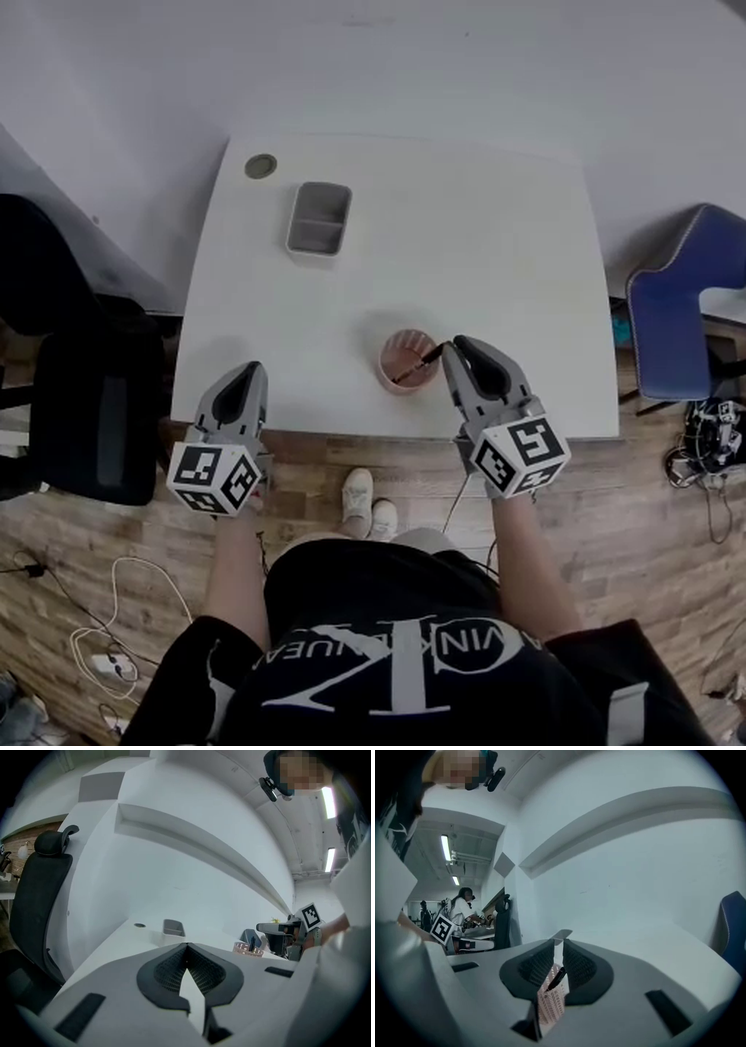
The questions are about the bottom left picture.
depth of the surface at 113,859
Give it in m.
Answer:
It's about 0.472 meters away.
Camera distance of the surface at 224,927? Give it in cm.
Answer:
81.1 centimeters from the camera.
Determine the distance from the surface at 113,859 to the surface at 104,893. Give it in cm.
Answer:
They're about 24.2 centimeters apart.
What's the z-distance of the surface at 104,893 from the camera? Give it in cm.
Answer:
Depth: 45.9 centimeters.
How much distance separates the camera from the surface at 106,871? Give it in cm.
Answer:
Around 45.8 centimeters.
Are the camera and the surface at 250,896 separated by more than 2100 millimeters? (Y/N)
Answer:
N.
